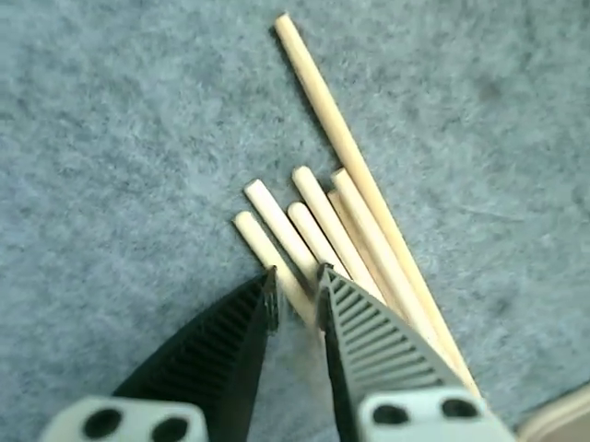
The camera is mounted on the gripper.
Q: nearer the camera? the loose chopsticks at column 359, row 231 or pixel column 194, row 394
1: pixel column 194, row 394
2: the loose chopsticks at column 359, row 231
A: 1: pixel column 194, row 394
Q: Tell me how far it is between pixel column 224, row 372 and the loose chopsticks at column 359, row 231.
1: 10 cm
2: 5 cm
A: 2: 5 cm
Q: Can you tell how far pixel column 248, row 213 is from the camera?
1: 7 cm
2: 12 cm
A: 2: 12 cm
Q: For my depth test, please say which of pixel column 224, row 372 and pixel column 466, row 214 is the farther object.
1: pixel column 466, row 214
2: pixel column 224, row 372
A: 1: pixel column 466, row 214
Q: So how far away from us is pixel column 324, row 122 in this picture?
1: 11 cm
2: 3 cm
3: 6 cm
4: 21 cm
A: 1: 11 cm
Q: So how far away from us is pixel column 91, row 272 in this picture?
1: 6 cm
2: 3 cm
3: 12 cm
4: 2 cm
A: 3: 12 cm
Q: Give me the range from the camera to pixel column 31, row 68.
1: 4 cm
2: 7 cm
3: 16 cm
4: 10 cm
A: 4: 10 cm
